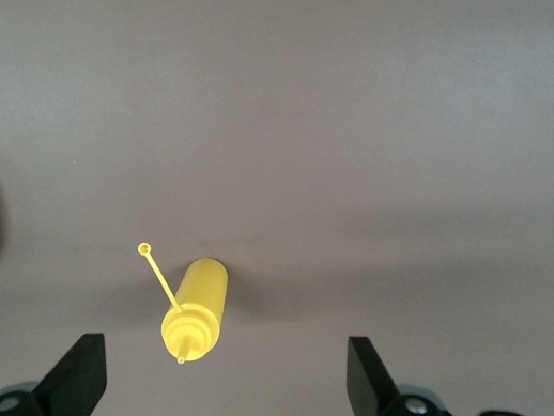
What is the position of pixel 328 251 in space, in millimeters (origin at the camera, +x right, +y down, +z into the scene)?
(58, 49, 475)

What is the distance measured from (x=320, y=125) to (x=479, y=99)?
0.590 feet

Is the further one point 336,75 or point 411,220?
point 411,220

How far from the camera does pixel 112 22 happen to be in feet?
1.389

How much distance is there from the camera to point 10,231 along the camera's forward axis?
449mm

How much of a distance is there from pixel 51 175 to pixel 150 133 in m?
0.120

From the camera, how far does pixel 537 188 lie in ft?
1.587

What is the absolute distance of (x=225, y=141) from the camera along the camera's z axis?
1.478ft

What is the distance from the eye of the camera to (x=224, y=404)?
49.8 cm

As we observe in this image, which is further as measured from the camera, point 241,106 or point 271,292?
point 271,292

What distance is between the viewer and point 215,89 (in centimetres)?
44.1

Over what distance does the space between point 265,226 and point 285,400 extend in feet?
0.704

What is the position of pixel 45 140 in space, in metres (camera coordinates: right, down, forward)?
(-0.253, -0.074, 0.437)

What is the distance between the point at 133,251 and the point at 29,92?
0.676 feet

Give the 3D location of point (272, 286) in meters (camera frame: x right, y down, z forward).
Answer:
(-0.006, 0.089, 0.478)

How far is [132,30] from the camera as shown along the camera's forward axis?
0.426 metres

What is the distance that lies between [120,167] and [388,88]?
1.008 feet

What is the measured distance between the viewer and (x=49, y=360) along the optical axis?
475 mm

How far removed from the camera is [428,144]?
0.467 m

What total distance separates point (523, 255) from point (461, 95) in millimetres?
200
